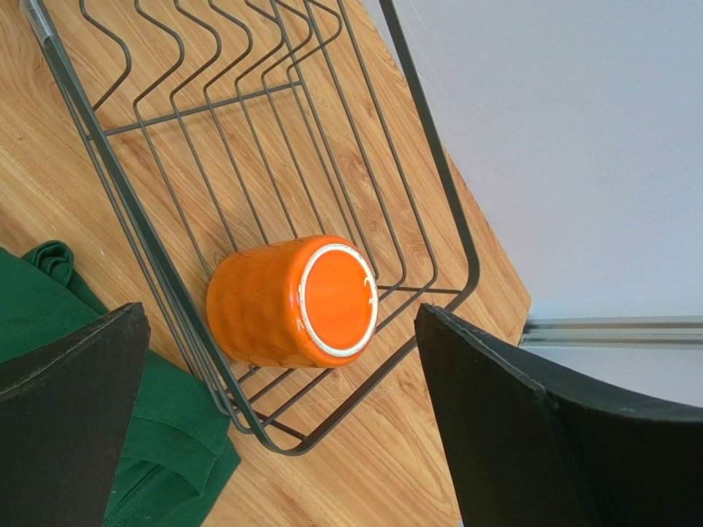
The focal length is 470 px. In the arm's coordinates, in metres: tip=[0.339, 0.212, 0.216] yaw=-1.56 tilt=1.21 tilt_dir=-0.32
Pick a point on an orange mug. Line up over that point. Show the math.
Orange mug: pixel (293, 302)
Where the gripper would land: (86, 339)
Error right in the picture: about 0.079 m
Error up in the picture: about 0.018 m
Picture right, in the arm's axes = (cos(yaw), sin(yaw)) = (cos(-1.56), sin(-1.56)) = (0.011, -1.000)
Picture up, in the arm's axes = (-sin(yaw), cos(yaw)) = (1.000, 0.011)
Move = error right * picture right + error up * picture up = 0.079 * (0.011, -1.000) + 0.018 * (1.000, 0.011) = (0.019, -0.079) m
Target = tip + move = (0.339, 0.212) + (0.019, -0.079) = (0.358, 0.133) m
Distance to move = sqrt(0.019^2 + (-0.079)^2) = 0.081 m
Lined up before the move (within 0.02 m)? 0.081 >= 0.02, so no
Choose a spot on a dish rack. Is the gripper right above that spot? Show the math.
Dish rack: pixel (299, 39)
Where the gripper would land: (86, 339)
Error right in the picture: about 0.170 m
Error up in the picture: about 0.287 m
Picture right, in the arm's axes = (cos(yaw), sin(yaw)) = (cos(-1.56), sin(-1.56)) = (0.011, -1.000)
Picture up, in the arm's axes = (-sin(yaw), cos(yaw)) = (1.000, 0.011)
Move = error right * picture right + error up * picture up = 0.170 * (0.011, -1.000) + 0.287 * (1.000, 0.011) = (0.289, -0.167) m
Target = tip + move = (0.339, 0.212) + (0.289, -0.167) = (0.628, 0.045) m
Distance to move = sqrt(0.289^2 + (-0.167)^2) = 0.334 m
Lined up (within 0.02 m)? 0.334 >= 0.02, so no
